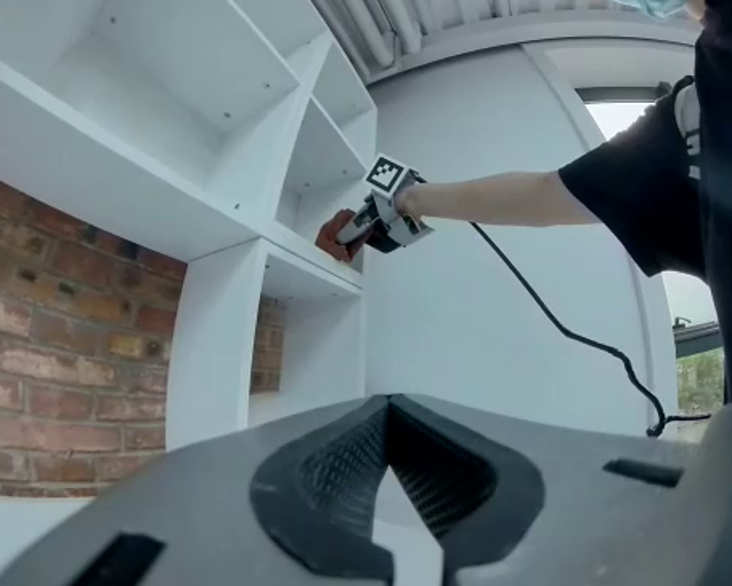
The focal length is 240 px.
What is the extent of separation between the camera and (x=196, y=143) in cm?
41.3

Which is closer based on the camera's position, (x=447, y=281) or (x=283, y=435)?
(x=283, y=435)

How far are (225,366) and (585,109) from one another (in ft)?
4.83

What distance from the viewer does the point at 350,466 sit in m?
0.08

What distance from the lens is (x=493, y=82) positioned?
0.89 meters

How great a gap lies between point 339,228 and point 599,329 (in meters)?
0.78

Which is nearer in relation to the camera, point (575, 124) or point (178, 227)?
point (178, 227)

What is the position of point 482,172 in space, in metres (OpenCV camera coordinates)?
(0.453, -0.471, 0.820)

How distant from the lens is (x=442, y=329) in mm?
768

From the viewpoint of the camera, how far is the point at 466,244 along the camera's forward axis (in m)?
0.79

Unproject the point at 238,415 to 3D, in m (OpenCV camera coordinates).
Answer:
(-0.149, 0.143, 0.254)

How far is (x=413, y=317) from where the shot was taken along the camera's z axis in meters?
0.83

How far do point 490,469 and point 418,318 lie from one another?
77.8cm

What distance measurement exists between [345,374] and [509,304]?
0.54 m

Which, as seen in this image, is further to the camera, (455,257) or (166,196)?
(455,257)

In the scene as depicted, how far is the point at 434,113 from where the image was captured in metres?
1.01

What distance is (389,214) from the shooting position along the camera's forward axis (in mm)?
400

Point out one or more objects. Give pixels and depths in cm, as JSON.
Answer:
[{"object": "cloth", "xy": [336, 236], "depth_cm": 46.6}]
